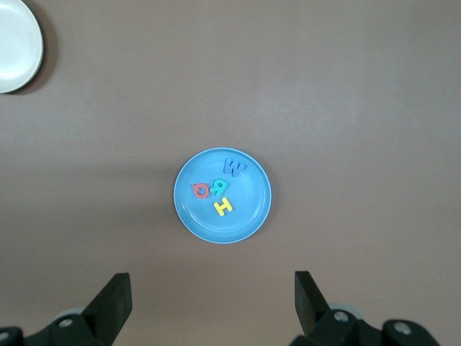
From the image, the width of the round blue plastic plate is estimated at 0.198 m.
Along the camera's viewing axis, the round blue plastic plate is 0.582 m out.
